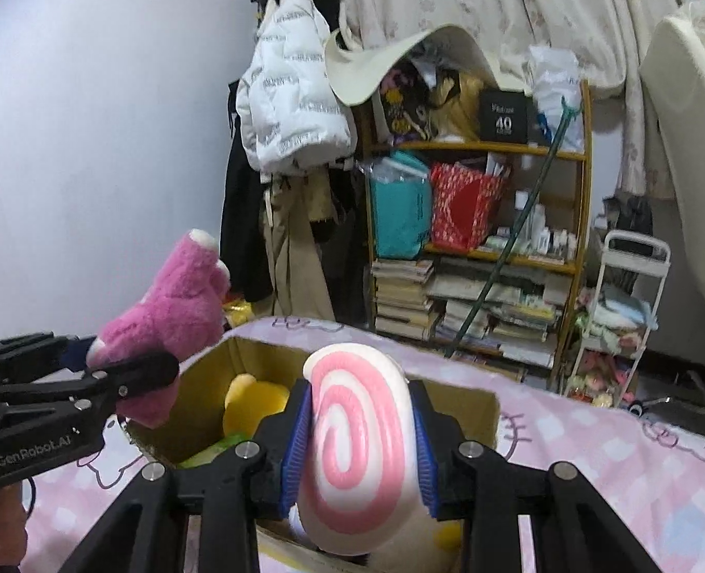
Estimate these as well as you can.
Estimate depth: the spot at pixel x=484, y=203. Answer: It's 0.850 m away.
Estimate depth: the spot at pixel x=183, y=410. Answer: It's 0.236 m away.
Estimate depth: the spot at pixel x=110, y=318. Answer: It's 0.908 m away.
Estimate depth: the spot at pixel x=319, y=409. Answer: It's 0.107 m away.
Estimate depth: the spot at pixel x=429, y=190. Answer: It's 0.907 m away.
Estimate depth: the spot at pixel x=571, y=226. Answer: It's 0.890 m away.
